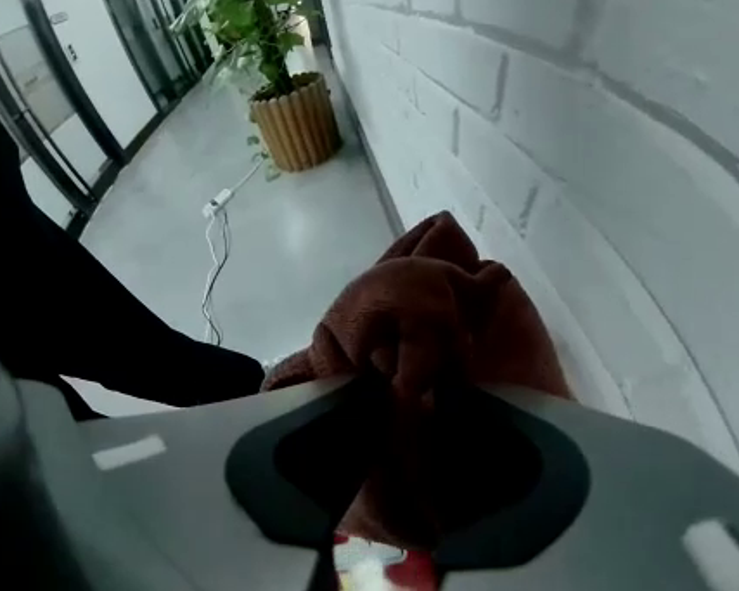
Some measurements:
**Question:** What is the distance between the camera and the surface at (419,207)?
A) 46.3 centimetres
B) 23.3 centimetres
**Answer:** A

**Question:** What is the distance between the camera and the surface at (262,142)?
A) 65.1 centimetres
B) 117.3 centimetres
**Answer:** B

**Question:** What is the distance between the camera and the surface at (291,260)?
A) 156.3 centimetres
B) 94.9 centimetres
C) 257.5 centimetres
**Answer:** B

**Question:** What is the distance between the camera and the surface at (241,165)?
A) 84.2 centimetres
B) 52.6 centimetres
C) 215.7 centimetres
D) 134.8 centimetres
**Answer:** D

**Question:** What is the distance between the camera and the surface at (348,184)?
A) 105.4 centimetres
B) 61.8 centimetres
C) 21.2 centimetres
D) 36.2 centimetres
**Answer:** A

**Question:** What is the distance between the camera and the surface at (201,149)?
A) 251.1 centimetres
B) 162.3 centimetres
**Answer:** B

